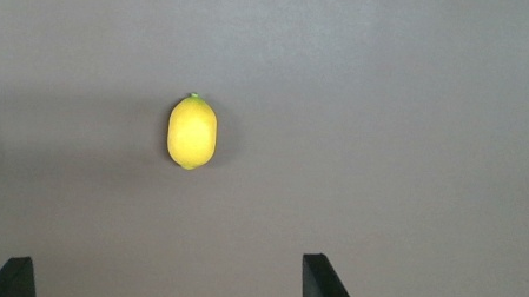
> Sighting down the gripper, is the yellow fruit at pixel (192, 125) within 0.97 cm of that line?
No
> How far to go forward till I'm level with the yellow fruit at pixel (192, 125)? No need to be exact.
38 cm
